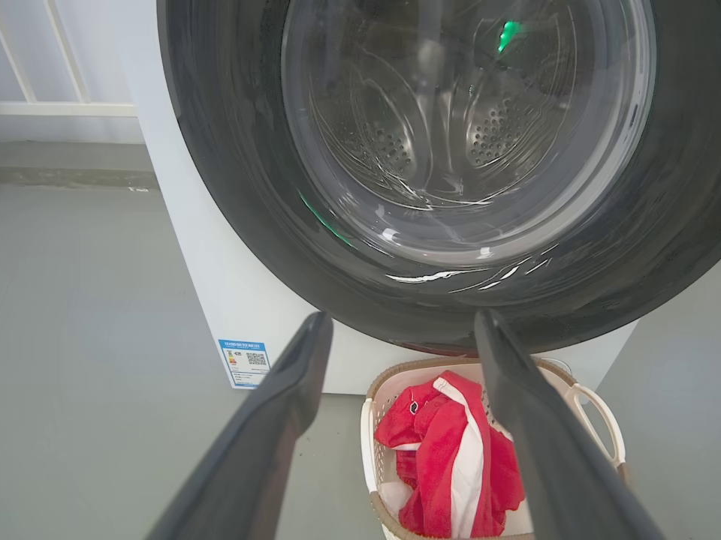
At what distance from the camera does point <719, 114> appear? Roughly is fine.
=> Roughly 26 cm.
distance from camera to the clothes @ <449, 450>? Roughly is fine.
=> I'd estimate 39 cm.
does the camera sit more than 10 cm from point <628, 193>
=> Yep.
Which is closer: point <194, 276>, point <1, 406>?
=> Point <194, 276> sits closer.
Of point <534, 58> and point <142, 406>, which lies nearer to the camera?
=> Point <534, 58>, by the look of it.
